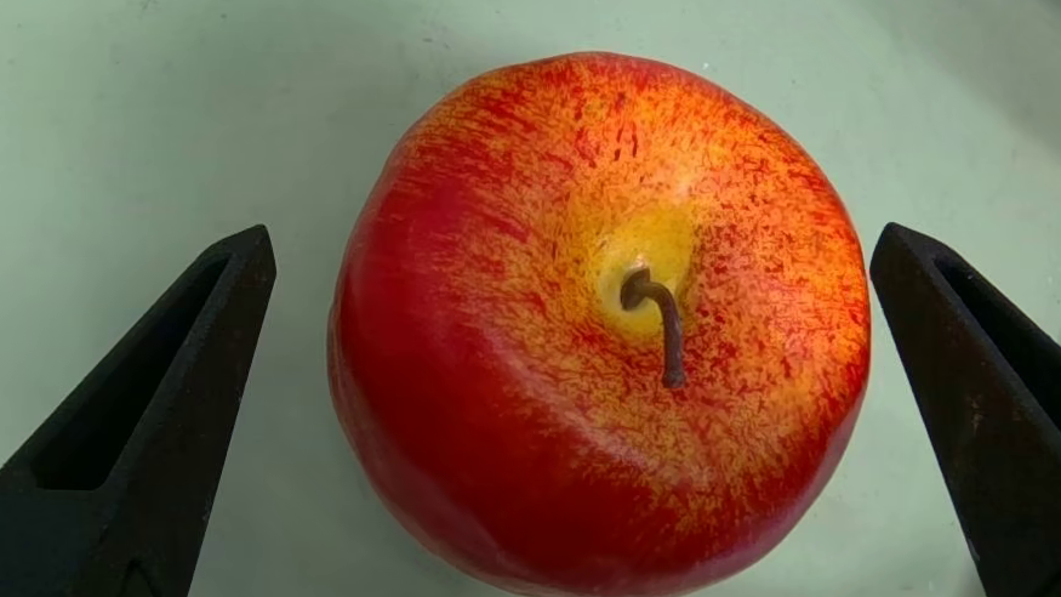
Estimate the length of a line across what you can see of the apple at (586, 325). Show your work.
True span ≈ 6.8 cm
Opposite edges: (355, 223), (848, 442)
Span in the image = sqrt((848 - 355)^2 + (442 - 223)^2) = 539 px
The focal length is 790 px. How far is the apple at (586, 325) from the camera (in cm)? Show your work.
Depth = focal length * true span / span in the image = 790 * 6.8 / 539 = 10.0 cm
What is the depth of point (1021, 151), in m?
0.194
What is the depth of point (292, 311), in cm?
15.2
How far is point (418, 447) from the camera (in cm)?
9.2
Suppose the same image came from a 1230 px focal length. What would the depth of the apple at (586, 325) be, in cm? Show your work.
Depth = focal length * true span / span in the image = 1230 * 6.8 / 539 = 15.5 cm
